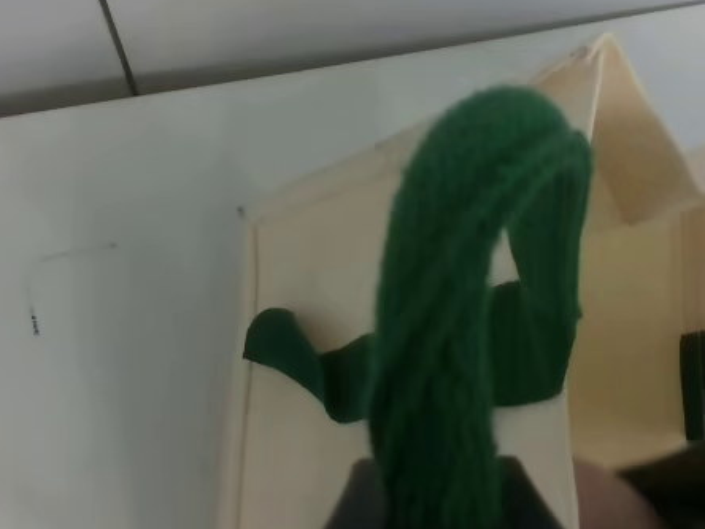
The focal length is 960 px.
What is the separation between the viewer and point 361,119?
0.52m

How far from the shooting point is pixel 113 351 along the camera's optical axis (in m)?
0.48

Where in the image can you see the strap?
[456,367]

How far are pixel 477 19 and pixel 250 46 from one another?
12.6 centimetres

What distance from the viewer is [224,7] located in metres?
0.48

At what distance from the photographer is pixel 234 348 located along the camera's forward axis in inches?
19.07

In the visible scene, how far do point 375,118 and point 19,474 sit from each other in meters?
0.25

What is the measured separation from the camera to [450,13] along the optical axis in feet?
1.73

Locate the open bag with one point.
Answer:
(639, 337)

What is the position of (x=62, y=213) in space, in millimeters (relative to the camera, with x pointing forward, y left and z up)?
(500, 146, 25)

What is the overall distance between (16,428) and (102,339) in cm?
5.7

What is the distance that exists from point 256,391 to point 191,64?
188mm

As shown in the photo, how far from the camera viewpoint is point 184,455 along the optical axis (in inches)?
18.55

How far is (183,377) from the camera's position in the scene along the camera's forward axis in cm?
48.1

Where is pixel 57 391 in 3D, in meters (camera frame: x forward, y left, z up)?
(0.476, 0.142, -0.062)

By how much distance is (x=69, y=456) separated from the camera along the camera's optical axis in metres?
0.47
